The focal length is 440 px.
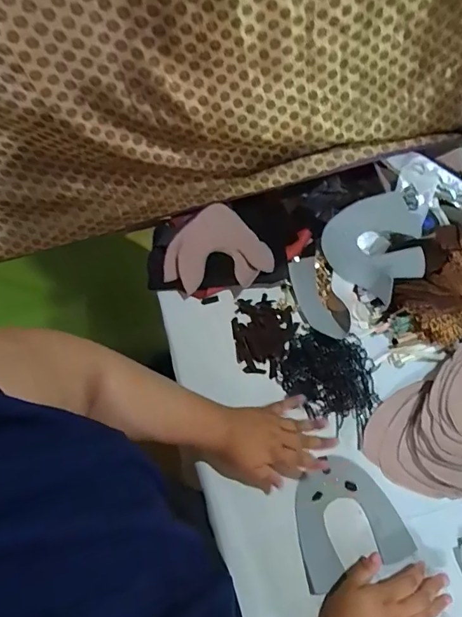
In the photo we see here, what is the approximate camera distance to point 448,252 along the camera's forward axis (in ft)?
2.386

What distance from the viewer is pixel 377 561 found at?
0.542 meters

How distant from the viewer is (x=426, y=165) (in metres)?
0.818

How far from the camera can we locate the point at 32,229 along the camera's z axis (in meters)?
0.896

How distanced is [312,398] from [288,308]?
16.4 cm

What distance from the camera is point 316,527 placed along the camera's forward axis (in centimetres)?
60.4

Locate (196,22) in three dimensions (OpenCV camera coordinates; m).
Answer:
(-0.045, -0.383, 0.619)

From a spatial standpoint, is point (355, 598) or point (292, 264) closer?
point (355, 598)

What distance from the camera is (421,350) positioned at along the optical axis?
70.0 centimetres

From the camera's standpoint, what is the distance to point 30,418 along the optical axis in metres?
0.275

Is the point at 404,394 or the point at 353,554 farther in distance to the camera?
the point at 404,394

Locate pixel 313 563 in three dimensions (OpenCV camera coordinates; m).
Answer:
(0.116, 0.355, 0.580)

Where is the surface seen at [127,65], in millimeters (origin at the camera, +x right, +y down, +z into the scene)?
(-145, -345, 660)

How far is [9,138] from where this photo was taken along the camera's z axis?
74.8 centimetres

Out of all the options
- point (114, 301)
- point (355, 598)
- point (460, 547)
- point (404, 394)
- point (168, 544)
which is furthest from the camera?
point (114, 301)

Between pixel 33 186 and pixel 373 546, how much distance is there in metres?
0.821

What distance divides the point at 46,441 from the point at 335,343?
0.524 m

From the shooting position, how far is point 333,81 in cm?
72.9

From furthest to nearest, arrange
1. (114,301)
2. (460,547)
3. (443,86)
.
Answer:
(114,301) → (443,86) → (460,547)

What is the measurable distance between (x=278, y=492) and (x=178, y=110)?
1.997 ft

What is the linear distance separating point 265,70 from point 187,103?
0.131 m

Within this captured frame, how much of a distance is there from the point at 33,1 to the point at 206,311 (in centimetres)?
47.0

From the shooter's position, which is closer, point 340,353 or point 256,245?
point 340,353
